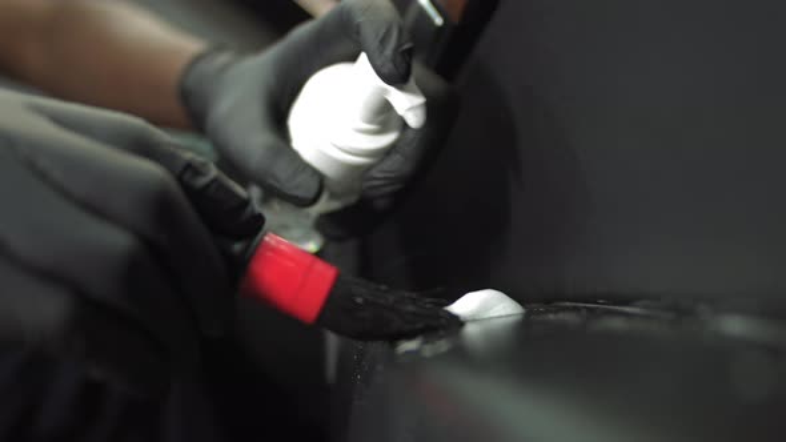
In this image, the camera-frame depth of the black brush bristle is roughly 26 cm.
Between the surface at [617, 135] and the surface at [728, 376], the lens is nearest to the surface at [728, 376].
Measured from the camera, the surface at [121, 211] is 22 cm away.
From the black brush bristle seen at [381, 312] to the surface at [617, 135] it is 11 cm.
